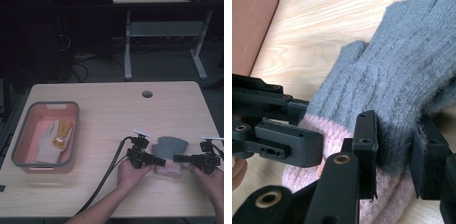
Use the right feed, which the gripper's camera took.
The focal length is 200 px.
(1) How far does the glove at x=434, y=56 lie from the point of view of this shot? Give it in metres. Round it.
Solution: That's 0.08 metres.
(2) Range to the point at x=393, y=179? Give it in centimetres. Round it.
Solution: Depth: 9 centimetres.
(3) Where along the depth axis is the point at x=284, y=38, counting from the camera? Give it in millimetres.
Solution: It's 326 millimetres away.
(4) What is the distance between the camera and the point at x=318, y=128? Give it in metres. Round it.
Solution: Depth: 0.12 metres.
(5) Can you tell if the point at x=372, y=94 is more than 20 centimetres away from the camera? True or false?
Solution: false
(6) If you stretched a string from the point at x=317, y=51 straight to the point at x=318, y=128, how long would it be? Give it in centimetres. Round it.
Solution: Just about 14 centimetres.
